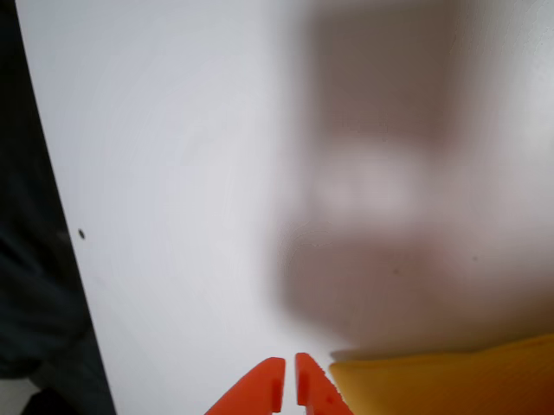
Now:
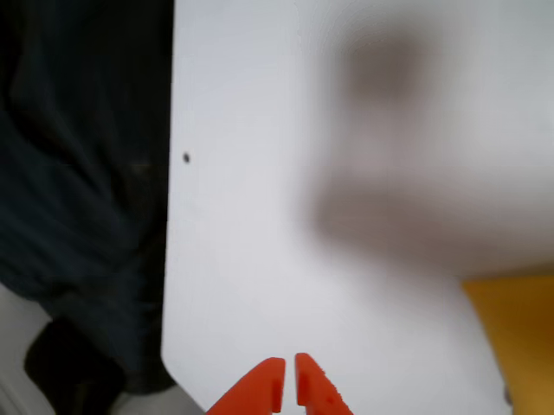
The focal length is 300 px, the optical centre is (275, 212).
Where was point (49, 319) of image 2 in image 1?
[38, 390]
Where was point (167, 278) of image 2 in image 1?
[102, 356]
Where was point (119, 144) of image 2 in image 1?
[39, 217]
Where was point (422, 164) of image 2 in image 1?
[281, 231]
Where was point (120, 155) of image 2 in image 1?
[43, 227]
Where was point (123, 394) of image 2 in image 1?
out of view
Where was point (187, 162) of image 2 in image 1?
[83, 238]
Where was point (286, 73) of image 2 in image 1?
[134, 140]
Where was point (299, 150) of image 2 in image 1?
[169, 221]
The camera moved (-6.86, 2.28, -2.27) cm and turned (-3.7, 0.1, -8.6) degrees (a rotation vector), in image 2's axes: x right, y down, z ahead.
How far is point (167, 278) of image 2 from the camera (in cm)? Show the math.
In image 1: (102, 356)
Lens distortion: small
Corrected for the turn = (102, 356) rotated by (3.7, -0.1, 8.6) degrees = (88, 307)
Parallax in x = 88 − 167 = -79 px
Pixels from centre = 88 − 275 = -187 px
Depth = (focal length × move right − pixels from centre × move ahead) ÷ parallax = (300 × (-6.86) − (-187) × (-2.27)) ÷ (-79) = (-2058 − 424.49) ÷ (-79) = -2482.49 ÷ (-79) = 31.4 cm
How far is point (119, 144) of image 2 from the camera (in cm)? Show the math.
In image 1: (39, 217)
Lens distortion: small
Corrected for the turn = (39, 217) rotated by (3.7, -0.1, 8.6) degrees = (40, 162)
Parallax in x = 40 − 119 = -79 px
Pixels from centre = 40 − 275 = -235 px
Depth = (focal length × move right − pixels from centre × move ahead) ÷ parallax = (300 × (-6.86) − (-235) × (-2.27)) ÷ (-79) = (-2058 − 533.45) ÷ (-79) = -2591.45 ÷ (-79) = 32.8 cm
